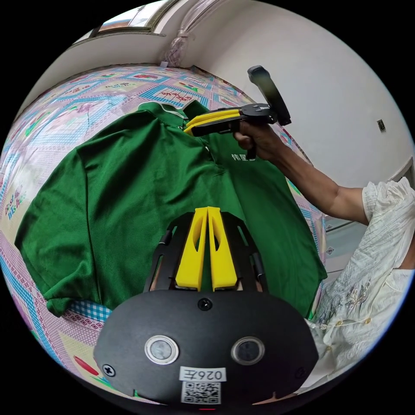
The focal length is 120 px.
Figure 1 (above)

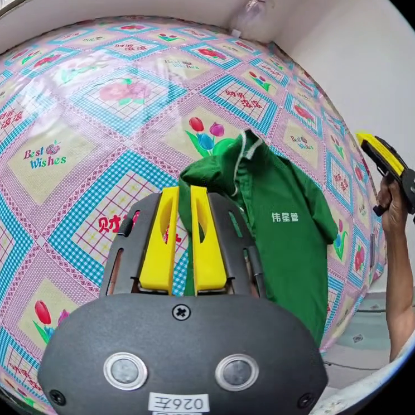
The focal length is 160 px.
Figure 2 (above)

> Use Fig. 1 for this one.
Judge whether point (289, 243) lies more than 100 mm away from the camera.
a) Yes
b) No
a) Yes
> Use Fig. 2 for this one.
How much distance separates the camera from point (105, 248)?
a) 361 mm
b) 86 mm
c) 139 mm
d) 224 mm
d) 224 mm
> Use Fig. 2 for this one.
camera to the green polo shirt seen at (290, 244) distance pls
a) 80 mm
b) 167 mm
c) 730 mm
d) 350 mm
d) 350 mm
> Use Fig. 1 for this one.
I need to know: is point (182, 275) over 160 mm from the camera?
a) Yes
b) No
b) No
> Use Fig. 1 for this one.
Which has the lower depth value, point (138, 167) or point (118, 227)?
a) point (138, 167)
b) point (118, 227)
b) point (118, 227)
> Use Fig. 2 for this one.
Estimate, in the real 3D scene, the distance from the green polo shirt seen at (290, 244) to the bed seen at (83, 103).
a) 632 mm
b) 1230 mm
a) 632 mm
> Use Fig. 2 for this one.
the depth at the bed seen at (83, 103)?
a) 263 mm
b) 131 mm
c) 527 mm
a) 263 mm
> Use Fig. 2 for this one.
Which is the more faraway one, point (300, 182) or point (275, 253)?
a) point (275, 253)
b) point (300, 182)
b) point (300, 182)
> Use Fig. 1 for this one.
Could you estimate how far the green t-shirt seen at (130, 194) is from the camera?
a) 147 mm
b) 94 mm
a) 147 mm
